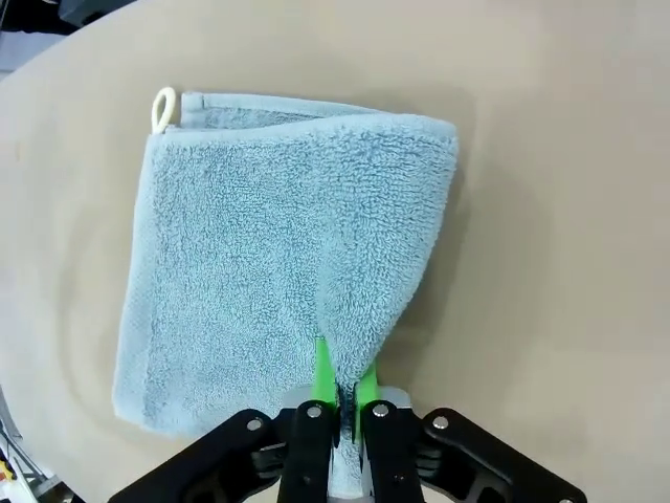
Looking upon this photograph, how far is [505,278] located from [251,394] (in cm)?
13.1

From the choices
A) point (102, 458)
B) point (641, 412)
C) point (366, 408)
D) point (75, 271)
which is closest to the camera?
point (366, 408)

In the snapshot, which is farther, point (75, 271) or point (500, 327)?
point (75, 271)

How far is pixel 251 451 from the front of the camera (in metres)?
0.093

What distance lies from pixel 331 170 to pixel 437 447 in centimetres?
10.1

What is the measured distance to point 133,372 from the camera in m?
0.190

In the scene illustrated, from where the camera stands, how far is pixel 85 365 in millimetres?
296

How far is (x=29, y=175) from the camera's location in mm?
283

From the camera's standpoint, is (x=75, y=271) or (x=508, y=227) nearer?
(x=508, y=227)

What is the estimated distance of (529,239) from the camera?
0.144 metres

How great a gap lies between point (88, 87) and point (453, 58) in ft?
0.856

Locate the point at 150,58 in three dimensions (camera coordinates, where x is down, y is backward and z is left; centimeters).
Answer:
(-12.9, -20.0, 12.0)

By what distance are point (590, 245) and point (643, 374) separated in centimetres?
7.2

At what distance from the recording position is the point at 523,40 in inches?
5.04

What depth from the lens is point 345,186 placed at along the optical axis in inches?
5.42

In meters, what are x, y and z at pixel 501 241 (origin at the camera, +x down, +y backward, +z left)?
(-0.007, -0.149, -0.070)

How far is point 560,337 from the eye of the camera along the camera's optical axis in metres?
0.146

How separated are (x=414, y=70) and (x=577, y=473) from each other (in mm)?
218

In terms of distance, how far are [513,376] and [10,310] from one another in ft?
1.820

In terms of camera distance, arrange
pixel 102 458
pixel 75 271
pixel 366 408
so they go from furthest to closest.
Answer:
pixel 102 458, pixel 75 271, pixel 366 408

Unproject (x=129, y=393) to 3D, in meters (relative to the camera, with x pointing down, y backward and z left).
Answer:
(0.078, -0.190, 0.121)

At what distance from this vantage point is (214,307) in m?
0.177

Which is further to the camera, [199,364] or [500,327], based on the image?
[199,364]
